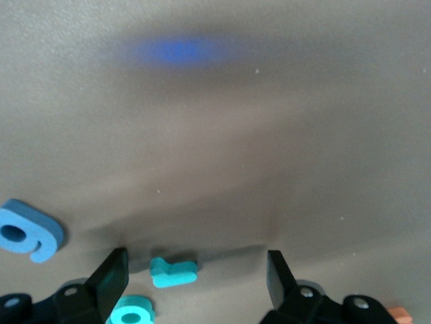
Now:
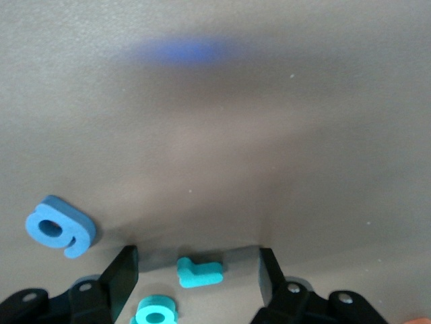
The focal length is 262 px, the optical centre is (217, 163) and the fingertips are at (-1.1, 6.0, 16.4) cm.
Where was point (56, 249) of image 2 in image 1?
[21, 254]
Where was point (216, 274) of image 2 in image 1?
[190, 273]
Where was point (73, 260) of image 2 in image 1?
[41, 264]
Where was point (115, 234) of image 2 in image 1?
[84, 237]
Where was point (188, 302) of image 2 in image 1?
[165, 301]
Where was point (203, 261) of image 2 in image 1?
[178, 260]
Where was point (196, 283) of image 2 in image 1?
[170, 282]
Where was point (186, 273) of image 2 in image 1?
[159, 273]
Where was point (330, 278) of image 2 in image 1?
[314, 268]
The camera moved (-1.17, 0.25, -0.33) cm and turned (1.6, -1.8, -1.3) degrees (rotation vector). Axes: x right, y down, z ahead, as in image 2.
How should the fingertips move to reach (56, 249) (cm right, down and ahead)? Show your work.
Match in image 1: (21, 254)
Lens distortion: small
Corrected for the turn = (21, 254) rotated by (-1.6, 1.8, 1.3) degrees = (30, 256)
Disparity in x = 30 − 56 = -26 px
Pixels from centre = 30 − 217 = -187 px
Depth = (focal length × move right − pixels from centre × move ahead) ÷ disparity = (262 × (-1.17) − (-187) × (-0.33)) ÷ (-26) = (-306.54 − 61.71) ÷ (-26) = -368.25 ÷ (-26) = 14.2 cm
Right of the camera ≈ -8.9 cm
Down from the camera ≈ 4.7 cm
Offset = (right, down, depth) − fingertips = (-8.9, 4.7, 14.2) − (-1.1, 6.0, 16.4) = (-7.8, -1.3, -2.2) cm
If I closed now, would that point be between the fingertips? no
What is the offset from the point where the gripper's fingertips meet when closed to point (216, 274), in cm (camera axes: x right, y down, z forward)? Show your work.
Match in image 1: (190, 273)
Lens distortion: small
Corrected for the turn = (190, 273) rotated by (-1.6, 1.8, 1.3) degrees = (195, 281)
Disparity in x = 195 − 216 = -21 px
Pixels from centre = 195 − 217 = -22 px
Depth = (focal length × move right − pixels from centre × move ahead) ÷ disparity = (262 × (-1.17) − (-22) × (-0.33)) ÷ (-21) = (-306.54 − 7.26) ÷ (-21) = -313.8 ÷ (-21) = 14.9 cm
Right of the camera = (x − centre x) × depth ÷ focal length = (216 − 217) × 14.9 ÷ 262 = -0.1 cm
Down from the camera = (y − centre y) × depth ÷ focal length = (274 − 163) × 14.9 ÷ 262 = 6.3 cm
Offset = (right, down, depth) − fingertips = (-0.1, 6.3, 14.9) − (-1.1, 6.0, 16.4) = (1.0, 0.3, -1.5) cm
If I closed now, would that point be between the fingertips? yes
